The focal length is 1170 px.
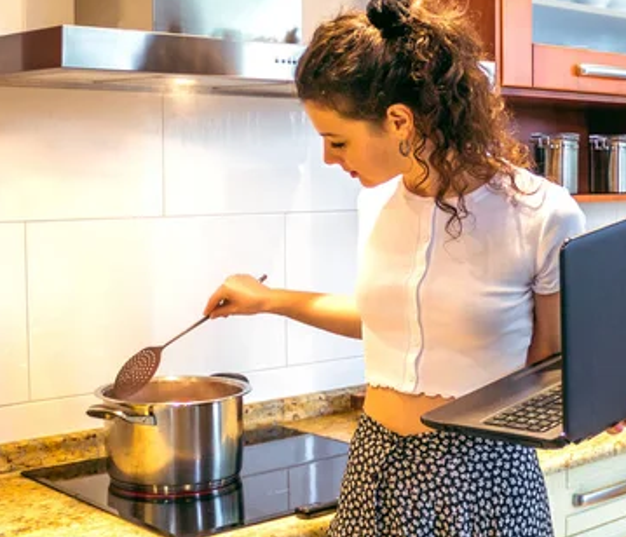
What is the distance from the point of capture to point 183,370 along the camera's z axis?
245 centimetres

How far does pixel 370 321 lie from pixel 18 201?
29.2 inches

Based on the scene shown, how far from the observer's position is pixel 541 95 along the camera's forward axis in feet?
8.71

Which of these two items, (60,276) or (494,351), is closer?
(494,351)

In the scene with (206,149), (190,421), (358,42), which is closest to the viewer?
(358,42)

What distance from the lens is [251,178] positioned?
254 cm

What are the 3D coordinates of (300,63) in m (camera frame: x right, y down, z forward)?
(-0.02, -0.31, 1.77)

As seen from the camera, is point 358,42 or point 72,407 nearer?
point 358,42

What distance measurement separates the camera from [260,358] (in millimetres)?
2588

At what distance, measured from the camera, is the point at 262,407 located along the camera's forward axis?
2.57 meters

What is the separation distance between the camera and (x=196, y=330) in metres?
2.47

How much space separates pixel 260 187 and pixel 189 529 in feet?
3.04

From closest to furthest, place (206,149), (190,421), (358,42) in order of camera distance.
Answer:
(358,42) → (190,421) → (206,149)

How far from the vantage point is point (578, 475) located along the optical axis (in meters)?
2.33

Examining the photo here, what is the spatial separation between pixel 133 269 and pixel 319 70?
2.58ft

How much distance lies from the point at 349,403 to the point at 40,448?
2.56 feet

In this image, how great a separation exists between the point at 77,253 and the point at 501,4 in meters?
1.05

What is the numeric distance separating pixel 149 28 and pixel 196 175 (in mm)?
469

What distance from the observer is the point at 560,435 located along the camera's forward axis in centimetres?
134

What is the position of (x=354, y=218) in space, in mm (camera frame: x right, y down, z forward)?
(99, -117, 2756)

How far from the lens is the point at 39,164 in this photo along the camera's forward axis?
7.28 feet

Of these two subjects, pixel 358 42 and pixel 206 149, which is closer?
pixel 358 42

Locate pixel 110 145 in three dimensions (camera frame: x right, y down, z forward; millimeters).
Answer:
(-400, -243, 2311)
